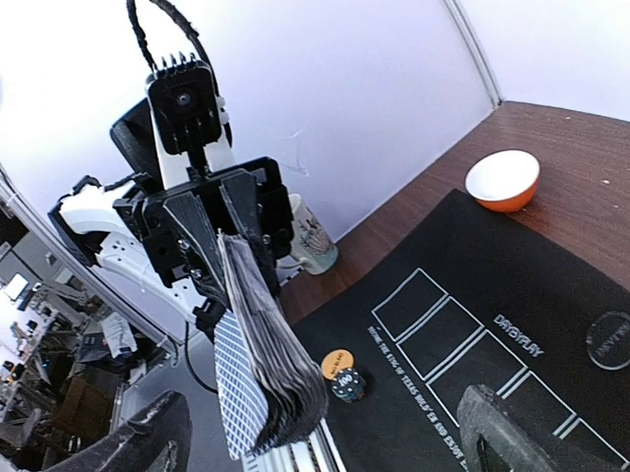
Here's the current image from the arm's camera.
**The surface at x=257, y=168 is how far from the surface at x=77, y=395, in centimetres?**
310.1 cm.

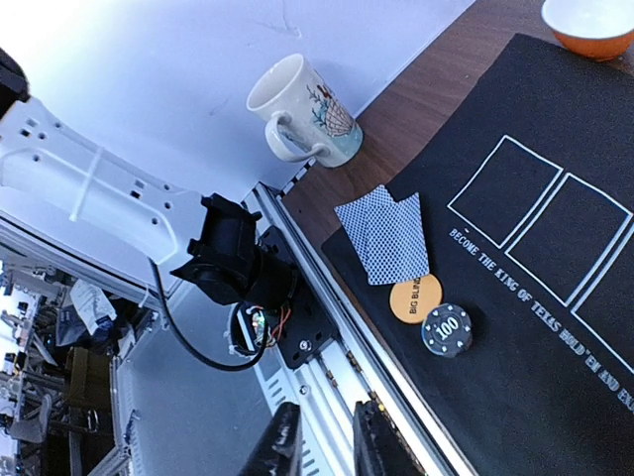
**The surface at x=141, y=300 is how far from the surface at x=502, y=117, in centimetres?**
63.2 cm.

